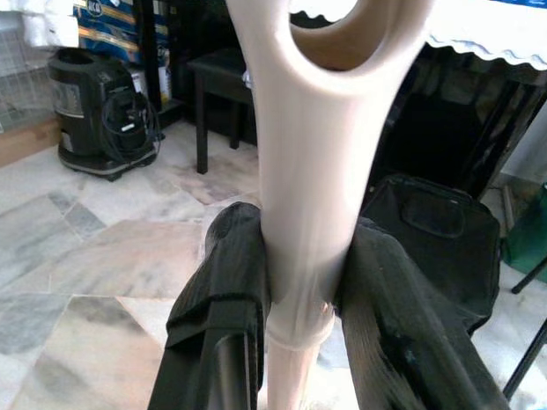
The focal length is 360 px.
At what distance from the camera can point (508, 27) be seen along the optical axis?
79.7cm

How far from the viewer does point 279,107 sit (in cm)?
6.1

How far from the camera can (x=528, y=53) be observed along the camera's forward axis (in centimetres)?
80.0

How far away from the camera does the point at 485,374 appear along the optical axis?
2.37 inches

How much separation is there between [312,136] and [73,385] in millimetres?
897

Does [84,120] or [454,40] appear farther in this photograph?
[84,120]

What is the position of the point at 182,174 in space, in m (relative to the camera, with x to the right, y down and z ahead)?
(-0.344, -0.116, 1.353)

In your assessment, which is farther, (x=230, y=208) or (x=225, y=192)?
(x=225, y=192)

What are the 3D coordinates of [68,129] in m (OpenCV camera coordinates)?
(-0.699, -0.257, 1.202)

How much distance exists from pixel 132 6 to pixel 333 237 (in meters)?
1.472

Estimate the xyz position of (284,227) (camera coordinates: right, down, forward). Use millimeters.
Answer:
(3, 5, 75)

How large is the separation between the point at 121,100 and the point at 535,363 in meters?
1.419

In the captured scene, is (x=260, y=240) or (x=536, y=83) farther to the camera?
(x=536, y=83)

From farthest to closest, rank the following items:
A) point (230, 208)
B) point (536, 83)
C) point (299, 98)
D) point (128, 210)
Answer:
1. point (128, 210)
2. point (536, 83)
3. point (230, 208)
4. point (299, 98)

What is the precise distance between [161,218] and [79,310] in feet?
1.221

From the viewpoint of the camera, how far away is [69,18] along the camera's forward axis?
1.101 meters

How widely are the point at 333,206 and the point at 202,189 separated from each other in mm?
1256

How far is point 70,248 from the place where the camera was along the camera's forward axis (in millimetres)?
1012

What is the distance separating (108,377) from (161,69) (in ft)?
3.934

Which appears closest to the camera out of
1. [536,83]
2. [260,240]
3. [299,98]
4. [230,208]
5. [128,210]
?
[299,98]

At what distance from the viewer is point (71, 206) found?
114.4 centimetres

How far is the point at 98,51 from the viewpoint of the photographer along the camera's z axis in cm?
120.4

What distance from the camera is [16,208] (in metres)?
1.103
